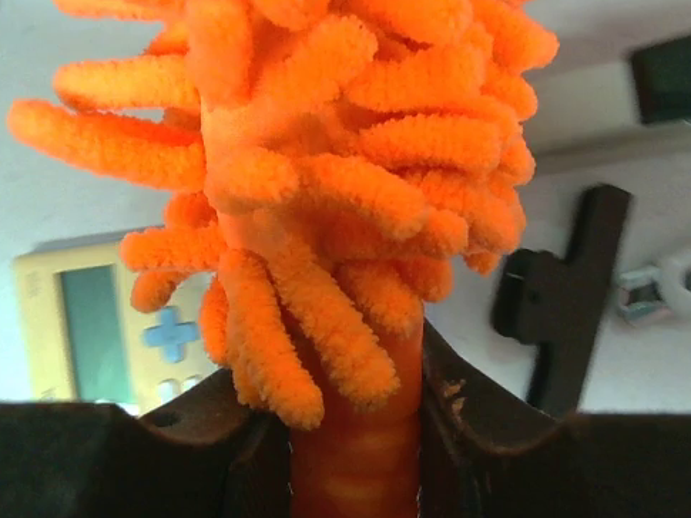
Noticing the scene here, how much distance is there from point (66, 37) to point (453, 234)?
0.222 m

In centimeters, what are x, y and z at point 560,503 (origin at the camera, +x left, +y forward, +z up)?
(-1.5, 3.8, -1.7)

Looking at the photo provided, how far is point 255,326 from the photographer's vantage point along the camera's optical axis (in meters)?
0.081

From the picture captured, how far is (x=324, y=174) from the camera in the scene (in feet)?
0.254

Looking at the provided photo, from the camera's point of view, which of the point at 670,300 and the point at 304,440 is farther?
the point at 670,300

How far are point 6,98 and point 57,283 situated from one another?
0.083 meters

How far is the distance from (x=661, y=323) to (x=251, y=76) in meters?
0.214

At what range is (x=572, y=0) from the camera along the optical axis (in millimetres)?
227

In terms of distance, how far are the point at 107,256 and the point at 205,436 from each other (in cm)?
17.0

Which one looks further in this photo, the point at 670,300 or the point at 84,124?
the point at 670,300

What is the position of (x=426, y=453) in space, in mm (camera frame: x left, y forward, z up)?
(-13, 89, -31)

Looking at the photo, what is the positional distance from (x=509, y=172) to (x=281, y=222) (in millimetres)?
38

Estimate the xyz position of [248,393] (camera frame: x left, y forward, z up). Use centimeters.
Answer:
(1.4, 8.3, -2.0)

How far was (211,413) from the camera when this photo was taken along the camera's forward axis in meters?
0.080

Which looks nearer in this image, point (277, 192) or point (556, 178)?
point (277, 192)

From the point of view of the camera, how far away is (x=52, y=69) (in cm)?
23.5

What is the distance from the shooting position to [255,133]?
7.8cm

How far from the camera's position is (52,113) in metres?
0.073

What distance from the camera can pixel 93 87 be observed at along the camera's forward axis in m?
0.080

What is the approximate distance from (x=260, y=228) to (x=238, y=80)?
0.020 meters

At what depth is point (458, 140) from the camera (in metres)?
0.077
